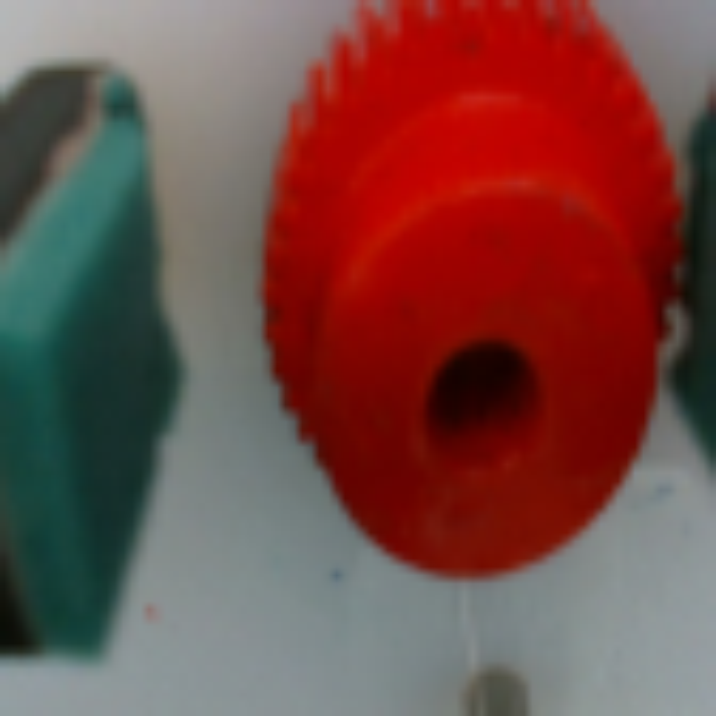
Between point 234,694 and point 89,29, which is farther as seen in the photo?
point 234,694

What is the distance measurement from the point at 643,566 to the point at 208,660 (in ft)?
0.649

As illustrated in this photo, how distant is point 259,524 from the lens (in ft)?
0.819

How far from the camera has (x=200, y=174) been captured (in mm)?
197

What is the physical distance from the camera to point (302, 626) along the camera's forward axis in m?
0.269

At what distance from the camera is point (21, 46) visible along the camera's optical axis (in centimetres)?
17.8

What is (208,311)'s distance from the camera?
8.49 inches

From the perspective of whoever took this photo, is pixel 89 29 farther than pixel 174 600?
No

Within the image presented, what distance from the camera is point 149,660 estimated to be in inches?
10.80

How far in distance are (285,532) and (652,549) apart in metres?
0.150

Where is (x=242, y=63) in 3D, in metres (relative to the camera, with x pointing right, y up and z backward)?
(-0.036, 0.089, -0.182)

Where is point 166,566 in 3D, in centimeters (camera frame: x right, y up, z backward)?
(-8.2, -8.7, -25.8)

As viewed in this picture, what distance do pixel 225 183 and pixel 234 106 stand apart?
24mm

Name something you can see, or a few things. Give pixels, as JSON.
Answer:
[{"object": "red gear", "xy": [464, 319]}]

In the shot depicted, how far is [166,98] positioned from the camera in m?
0.186

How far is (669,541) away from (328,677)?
0.163 meters

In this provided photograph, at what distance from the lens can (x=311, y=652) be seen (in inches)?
10.83
